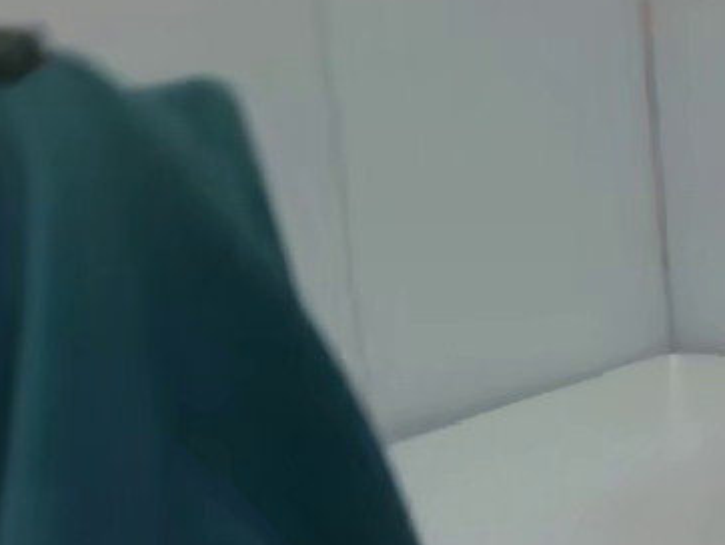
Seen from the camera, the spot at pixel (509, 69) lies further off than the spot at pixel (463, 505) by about 33.0cm.
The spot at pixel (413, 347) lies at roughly 103.8cm from the camera.
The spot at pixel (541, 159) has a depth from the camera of 114.5cm.
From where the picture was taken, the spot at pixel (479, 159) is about 109.6cm away.
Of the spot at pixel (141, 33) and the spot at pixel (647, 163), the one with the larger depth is the spot at pixel (647, 163).
